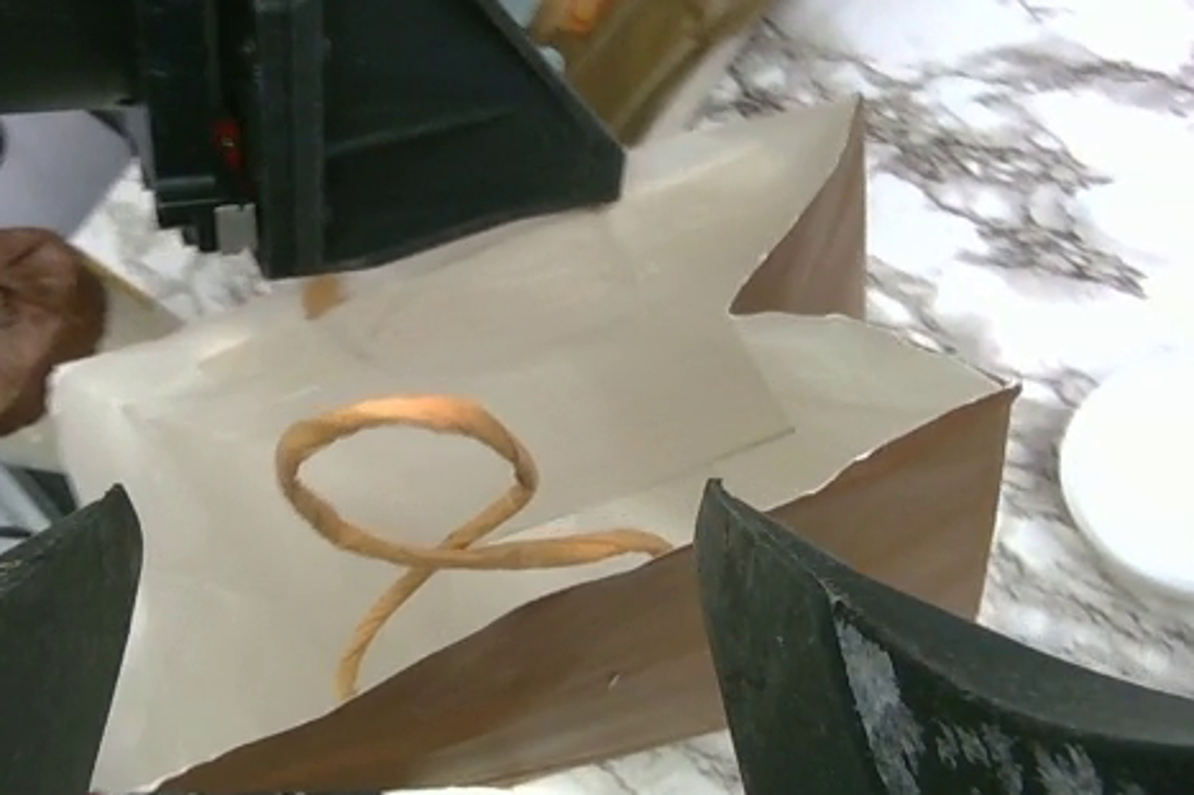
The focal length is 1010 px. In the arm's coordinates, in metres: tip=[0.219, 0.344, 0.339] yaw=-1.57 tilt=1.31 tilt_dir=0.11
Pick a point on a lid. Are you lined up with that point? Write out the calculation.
Lid: pixel (1167, 440)
Spot straight below the gripper: (732, 724)
Gap right in the picture: about 0.174 m
Gap up in the picture: about 0.089 m
Picture right, in the arm's axes = (cos(yaw), sin(yaw)) = (cos(-1.57), sin(-1.57)) = (0.001, -1.000)
Picture up, in the arm's axes = (-sin(yaw), cos(yaw)) = (1.000, 0.001)
Move = gap right * picture right + gap up * picture up = 0.174 * (0.001, -1.000) + 0.089 * (1.000, 0.001) = (0.089, -0.174) m
Goal = tip + move = (0.219, 0.344) + (0.089, -0.174) = (0.308, 0.170) m
Distance to move = sqrt(0.089^2 + (-0.174)^2) = 0.195 m
Lined up (within 0.02 m)? 0.195 >= 0.02, so no
